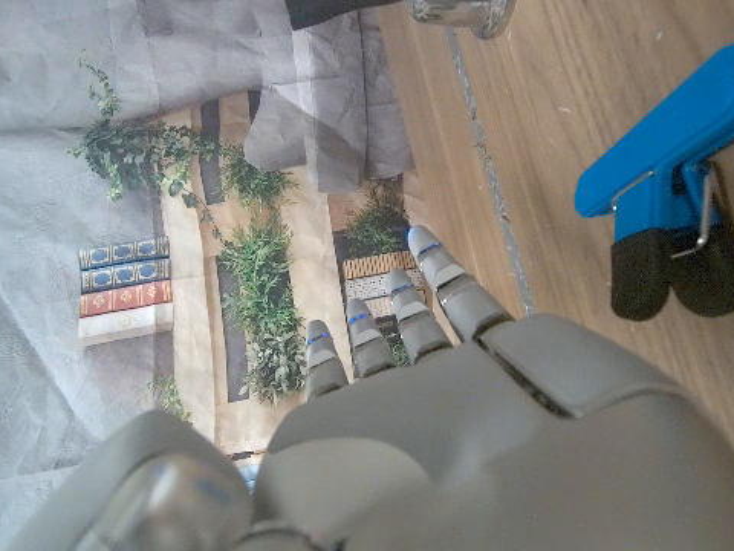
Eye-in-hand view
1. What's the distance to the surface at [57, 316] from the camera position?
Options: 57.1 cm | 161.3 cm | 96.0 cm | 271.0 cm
57.1 cm
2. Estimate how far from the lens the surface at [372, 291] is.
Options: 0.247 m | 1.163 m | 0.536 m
0.536 m
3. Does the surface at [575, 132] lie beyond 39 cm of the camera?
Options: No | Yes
No
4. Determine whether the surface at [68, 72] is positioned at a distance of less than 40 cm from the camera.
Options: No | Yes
No
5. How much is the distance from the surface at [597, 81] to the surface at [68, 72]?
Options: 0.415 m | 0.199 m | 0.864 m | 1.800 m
0.864 m
